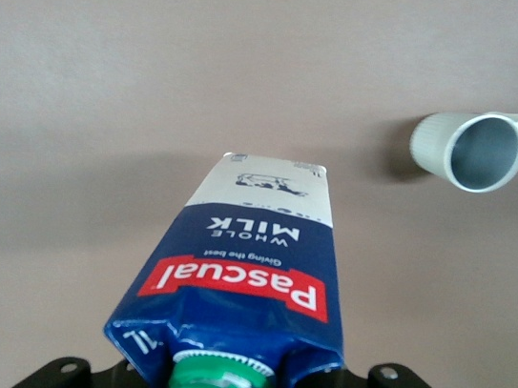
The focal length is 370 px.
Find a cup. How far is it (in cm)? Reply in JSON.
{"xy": [475, 152], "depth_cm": 44.9}
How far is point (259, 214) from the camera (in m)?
0.146
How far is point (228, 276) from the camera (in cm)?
10.9
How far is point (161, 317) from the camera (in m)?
0.094
